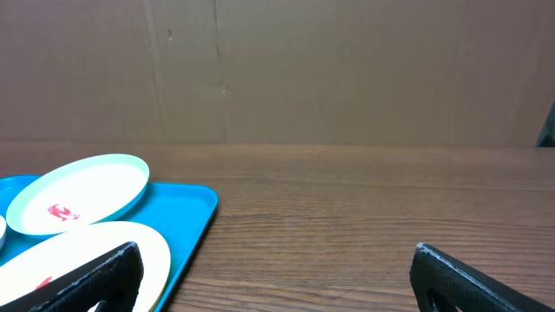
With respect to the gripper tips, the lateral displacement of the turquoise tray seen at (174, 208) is 0.152 m left.
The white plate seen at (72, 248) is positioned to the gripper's left.
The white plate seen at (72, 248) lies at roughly 0.336 m from the camera.
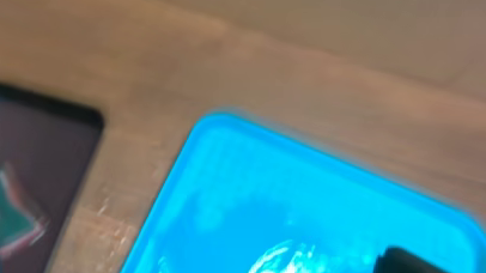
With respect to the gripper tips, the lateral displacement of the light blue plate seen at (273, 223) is 0.107 m right.
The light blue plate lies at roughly 0.492 m from the camera.
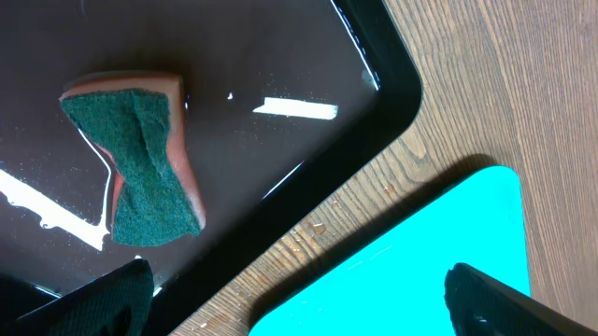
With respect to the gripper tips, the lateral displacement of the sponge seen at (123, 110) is 0.082 m left.
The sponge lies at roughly 0.141 m from the camera.
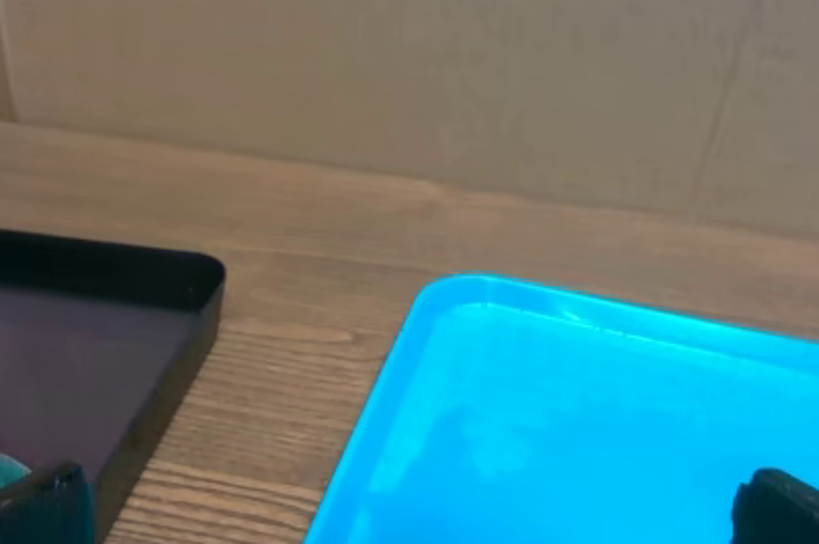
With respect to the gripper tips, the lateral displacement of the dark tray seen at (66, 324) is 0.201 m left.
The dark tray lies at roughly 0.380 m from the camera.
